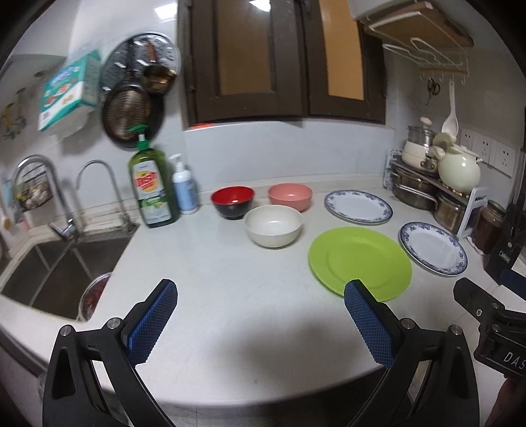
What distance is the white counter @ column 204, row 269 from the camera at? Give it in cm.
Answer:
About 36.9 cm
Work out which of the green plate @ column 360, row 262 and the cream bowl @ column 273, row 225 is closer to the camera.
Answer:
The green plate
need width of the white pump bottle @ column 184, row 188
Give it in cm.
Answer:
About 6.2 cm
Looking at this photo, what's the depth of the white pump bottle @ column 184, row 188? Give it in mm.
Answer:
About 518 mm
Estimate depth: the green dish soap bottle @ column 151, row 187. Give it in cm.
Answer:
About 45.2 cm
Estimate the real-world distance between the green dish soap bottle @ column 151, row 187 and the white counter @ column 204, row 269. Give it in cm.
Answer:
About 25.8 cm
